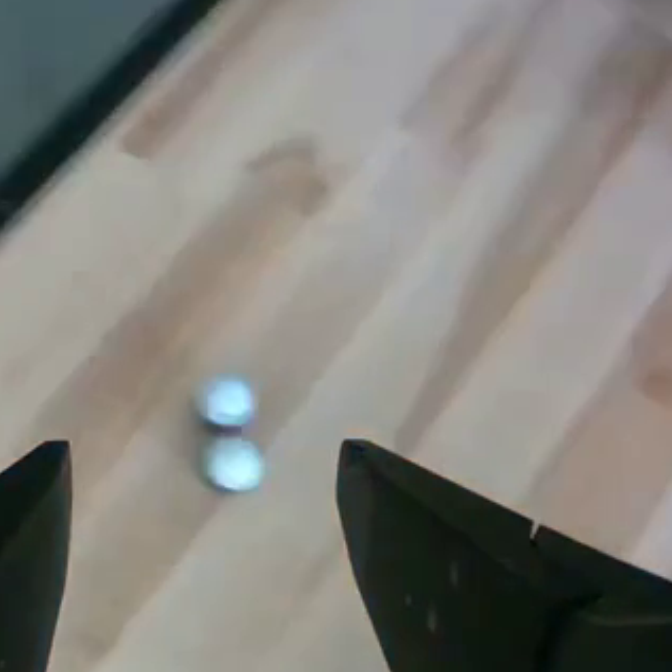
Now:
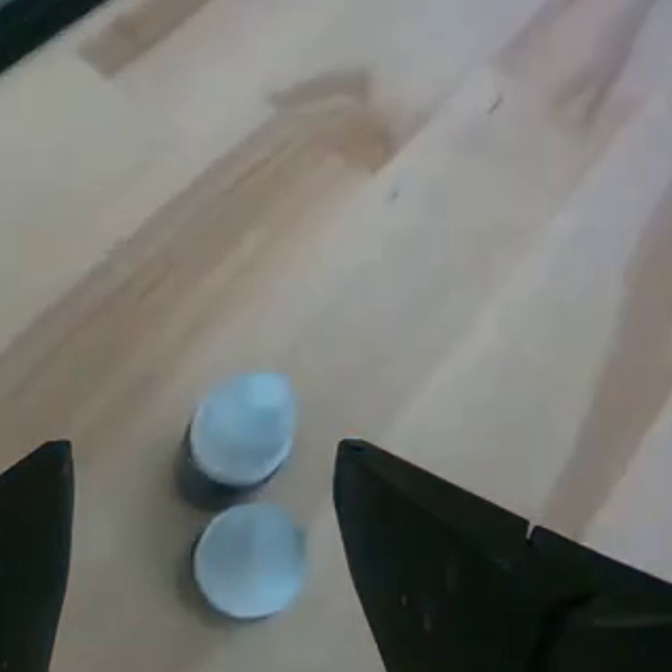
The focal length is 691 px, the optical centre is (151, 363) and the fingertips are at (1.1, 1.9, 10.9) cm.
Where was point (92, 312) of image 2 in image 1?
[141, 326]
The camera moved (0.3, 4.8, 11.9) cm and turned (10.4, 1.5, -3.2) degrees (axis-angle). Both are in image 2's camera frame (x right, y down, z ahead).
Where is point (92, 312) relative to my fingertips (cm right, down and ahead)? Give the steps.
In image 1: (141, 326)
Lens distortion: small
Without the rotation = (141, 326) rotated by (-10.4, -1.5, 3.2) degrees = (121, 451)
Parallax in y = 451 - 312 = 139 px
Pixels from centre = 451 - 363 = 88 px
Depth = (focal length * move down - pixels from centre * move ahead) / parallax = (691 * 4.8 - 88 * 11.9) / 139 = (3316.8 - 1047.2) / 139 = 2269.6 / 139 = 16.3 cm
Right of the camera = (x - centre x) * depth / focal length = (92 - 151) * 16.3 / 691 = -1.4 cm
Down from the camera = (y - centre y) * depth / focal length = (312 - 363) * 16.3 / 691 = -1.2 cm
Offset = (right, down, depth) - fingertips = (-1.4, -1.2, 16.3) - (1.1, 1.9, 10.9) = (-2.5, -3.1, 5.4) cm
Would the fingertips close on that exact spot? no
